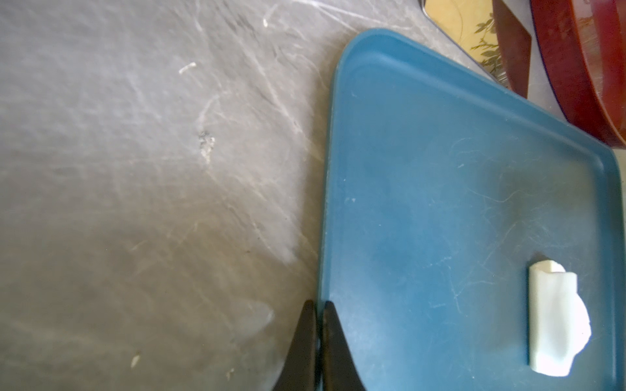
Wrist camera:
The lateral correction needed for the blue tray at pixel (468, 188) is to the right.
Along the camera's viewing axis, the blue tray is 144 mm out.
